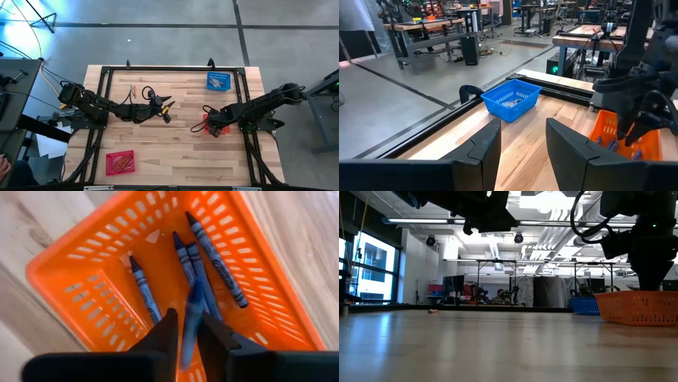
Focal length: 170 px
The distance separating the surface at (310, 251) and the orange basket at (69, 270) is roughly 18.9 cm.
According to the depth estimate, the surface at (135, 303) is 15.0 cm from the camera.
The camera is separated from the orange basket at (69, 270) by 11.0 cm.
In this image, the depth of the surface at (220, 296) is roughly 15.0 cm.
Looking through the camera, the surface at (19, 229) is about 13.7 cm away.
